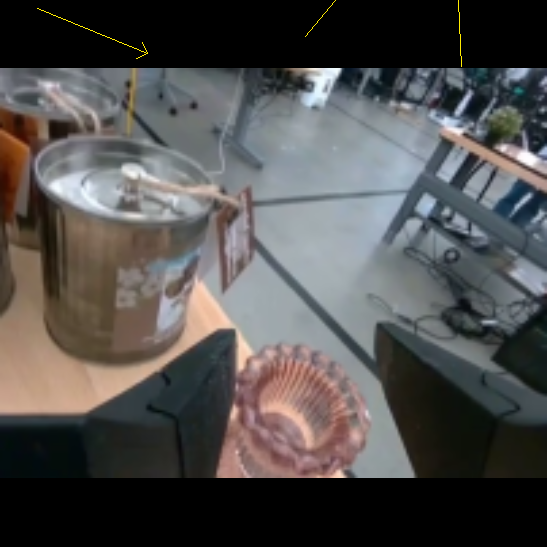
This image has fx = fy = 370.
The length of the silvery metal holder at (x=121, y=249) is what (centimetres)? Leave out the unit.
11
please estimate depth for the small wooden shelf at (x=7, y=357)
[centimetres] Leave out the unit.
18
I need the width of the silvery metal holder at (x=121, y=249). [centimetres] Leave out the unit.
7
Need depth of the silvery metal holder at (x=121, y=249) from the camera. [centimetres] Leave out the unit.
15
